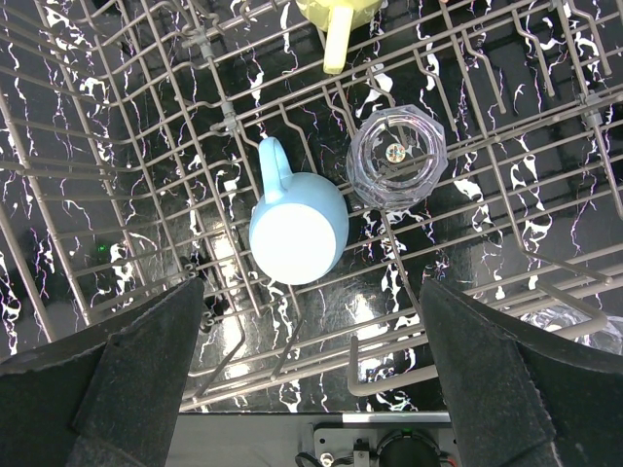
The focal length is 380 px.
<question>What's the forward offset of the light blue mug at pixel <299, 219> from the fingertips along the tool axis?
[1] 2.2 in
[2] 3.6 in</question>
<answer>2</answer>
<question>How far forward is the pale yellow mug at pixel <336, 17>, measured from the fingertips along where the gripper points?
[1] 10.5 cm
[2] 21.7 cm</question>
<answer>2</answer>
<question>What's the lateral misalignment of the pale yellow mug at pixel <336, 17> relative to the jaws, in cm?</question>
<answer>right: 1.8 cm</answer>
